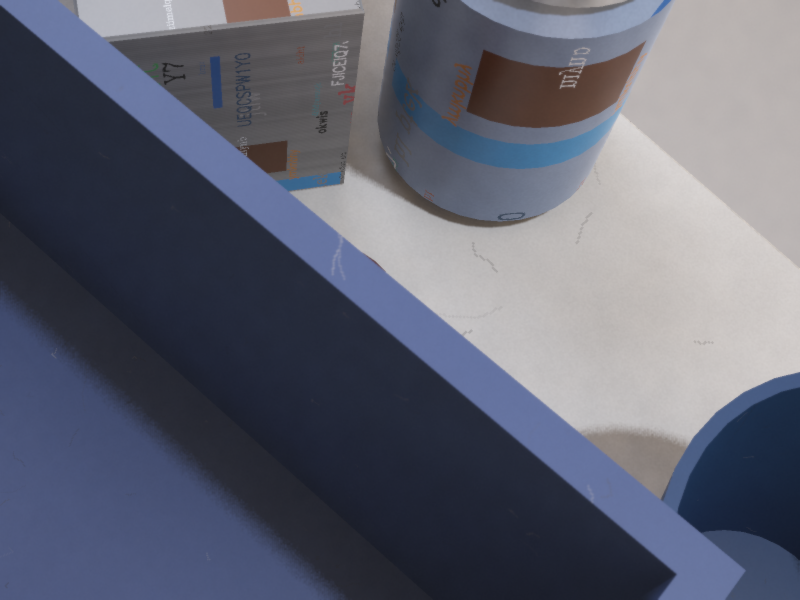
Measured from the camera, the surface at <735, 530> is 29.2 centimetres away.
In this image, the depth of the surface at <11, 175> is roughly 27.2 centimetres.
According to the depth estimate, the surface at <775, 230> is 116.3 centimetres from the camera.
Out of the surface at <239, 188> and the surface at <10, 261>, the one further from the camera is the surface at <10, 261>.
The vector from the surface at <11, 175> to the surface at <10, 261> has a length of 3.8 centimetres.
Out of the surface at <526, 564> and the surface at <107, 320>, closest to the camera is the surface at <526, 564>.
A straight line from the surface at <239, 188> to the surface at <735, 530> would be 17.0 centimetres long.
